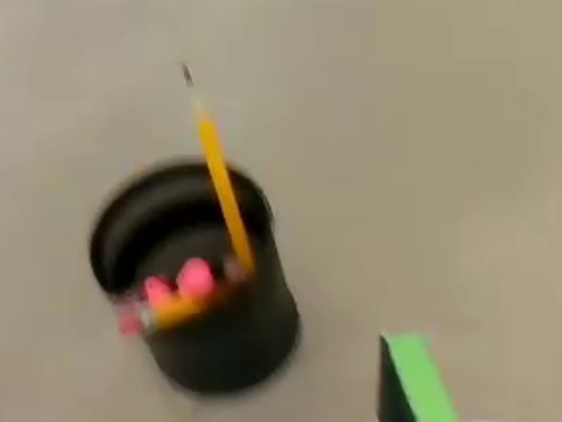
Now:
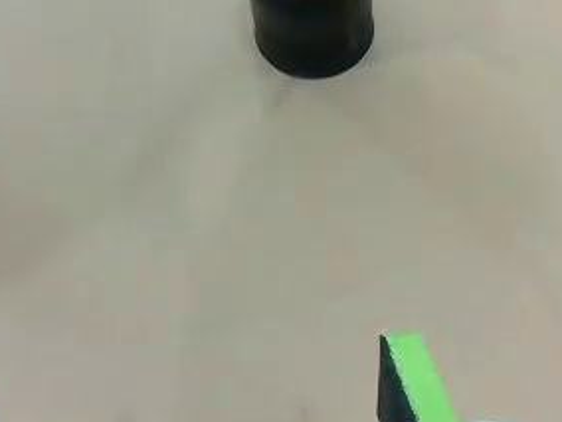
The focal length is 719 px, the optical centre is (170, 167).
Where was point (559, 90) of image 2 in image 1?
[551, 347]
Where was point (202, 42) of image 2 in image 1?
[92, 375]
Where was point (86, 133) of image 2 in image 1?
out of view
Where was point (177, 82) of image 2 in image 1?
out of view
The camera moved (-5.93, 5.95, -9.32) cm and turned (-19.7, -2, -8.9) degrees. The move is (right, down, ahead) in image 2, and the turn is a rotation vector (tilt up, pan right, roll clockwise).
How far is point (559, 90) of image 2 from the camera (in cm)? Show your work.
Match in image 1: (551, 347)
Lens distortion: too large to triangulate
Estimated depth ≈ 42.6 cm
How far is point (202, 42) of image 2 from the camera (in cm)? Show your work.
Match in image 1: (92, 375)
Lens distortion: too large to triangulate
Estimated depth ≈ 49.8 cm
